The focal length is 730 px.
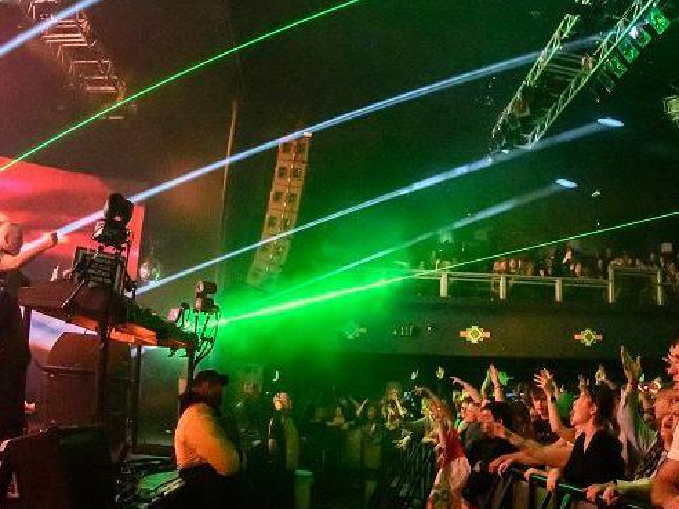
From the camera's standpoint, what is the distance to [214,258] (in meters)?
11.2

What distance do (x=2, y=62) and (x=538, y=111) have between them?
898 cm

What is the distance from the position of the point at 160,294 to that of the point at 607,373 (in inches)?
443

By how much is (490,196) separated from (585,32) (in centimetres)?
937

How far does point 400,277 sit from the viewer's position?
16.2 m

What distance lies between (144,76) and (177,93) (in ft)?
2.07

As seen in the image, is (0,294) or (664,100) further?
(664,100)

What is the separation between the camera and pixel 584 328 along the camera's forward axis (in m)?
16.5

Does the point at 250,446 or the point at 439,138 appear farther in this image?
the point at 439,138

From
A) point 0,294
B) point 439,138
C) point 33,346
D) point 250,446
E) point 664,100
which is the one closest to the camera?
point 0,294

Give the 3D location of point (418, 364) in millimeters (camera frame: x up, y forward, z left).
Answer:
(-2695, 17494, -1943)

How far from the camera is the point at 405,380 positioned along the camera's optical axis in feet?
60.2

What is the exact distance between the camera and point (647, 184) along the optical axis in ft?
62.3

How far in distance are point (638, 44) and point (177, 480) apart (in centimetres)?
859

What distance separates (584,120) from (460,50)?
4579 mm

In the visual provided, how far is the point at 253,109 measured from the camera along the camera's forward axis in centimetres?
1307

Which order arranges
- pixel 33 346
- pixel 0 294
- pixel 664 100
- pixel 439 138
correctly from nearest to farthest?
1. pixel 0 294
2. pixel 33 346
3. pixel 664 100
4. pixel 439 138

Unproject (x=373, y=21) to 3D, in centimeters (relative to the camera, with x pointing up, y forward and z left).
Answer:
(368, 1161, -55)

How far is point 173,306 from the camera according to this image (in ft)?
35.3

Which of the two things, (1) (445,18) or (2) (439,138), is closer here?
(1) (445,18)

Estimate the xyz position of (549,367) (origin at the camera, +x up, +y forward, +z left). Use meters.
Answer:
(-2.74, 17.08, -5.10)

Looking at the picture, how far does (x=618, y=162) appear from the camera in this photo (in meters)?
18.4

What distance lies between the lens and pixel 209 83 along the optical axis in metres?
10.6
